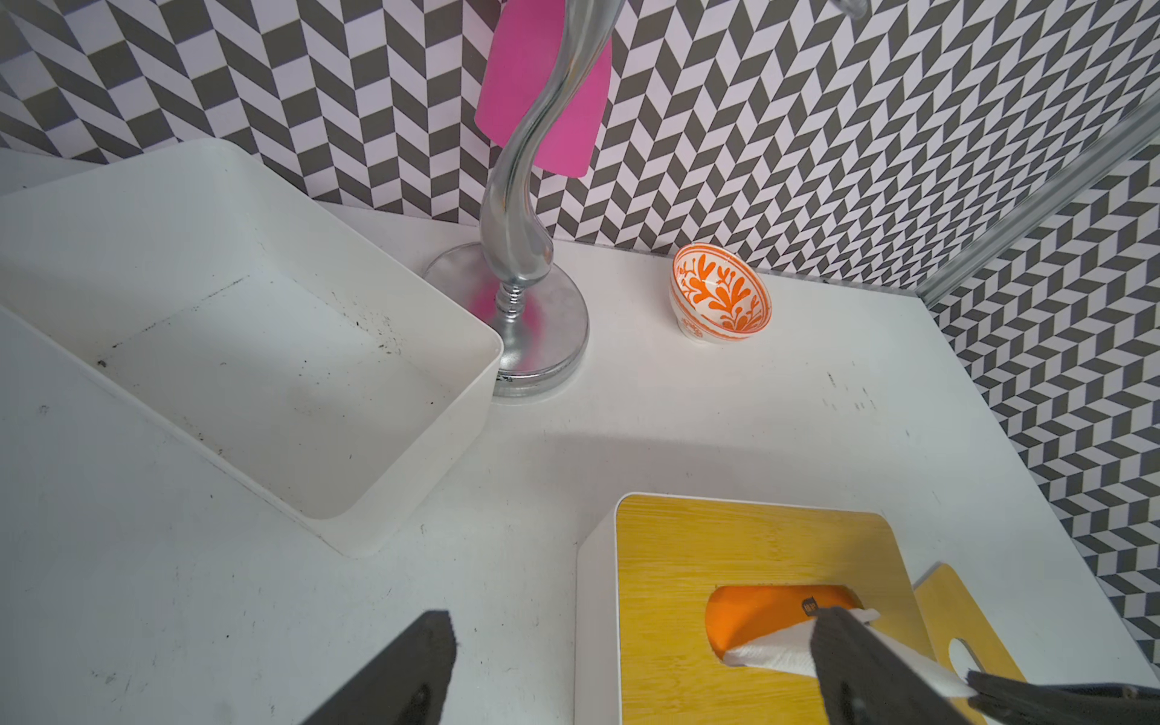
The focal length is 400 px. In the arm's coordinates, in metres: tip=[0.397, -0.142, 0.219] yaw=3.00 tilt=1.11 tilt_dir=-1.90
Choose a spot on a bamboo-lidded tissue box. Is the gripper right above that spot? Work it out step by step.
Bamboo-lidded tissue box: at (670, 547)
Where the gripper would land: (501, 664)
Error right in the image ≈ 0.075 m
Error up in the image ≈ 0.050 m
Image right, in the arm's axes = (cos(yaw), sin(yaw)) = (cos(3.00), sin(3.00)) = (-0.990, 0.141)
Image up, in the arm's axes = (-sin(yaw), cos(yaw)) = (-0.141, -0.990)
Move = error right * image right + error up * image up = 0.075 * (-0.990, 0.141) + 0.050 * (-0.141, -0.990) = (-0.081, -0.039) m
New position = tip + move = (0.397, -0.142) + (-0.081, -0.039) = (0.316, -0.181) m
Distance to move = sqrt((-0.081)^2 + (-0.039)^2) = 0.090 m
Lined up (within 0.02 m)? 0.090 >= 0.02, so no
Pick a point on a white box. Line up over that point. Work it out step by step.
White box: at (223, 303)
Where the gripper would land: (501, 664)
Error right in the image ≈ -0.235 m
Error up in the image ≈ 0.208 m
Image right, in the arm's axes = (cos(yaw), sin(yaw)) = (cos(3.00), sin(3.00)) = (-0.990, 0.141)
Image up, in the arm's axes = (-sin(yaw), cos(yaw)) = (-0.141, -0.990)
Move = error right * image right + error up * image up = -0.235 * (-0.990, 0.141) + 0.208 * (-0.141, -0.990) = (0.203, -0.239) m
New position = tip + move = (0.397, -0.142) + (0.203, -0.239) = (0.600, -0.381) m
Distance to move = sqrt(0.203^2 + (-0.239)^2) = 0.314 m
Lined up before moving (within 0.02 m)? 0.314 >= 0.02, so no
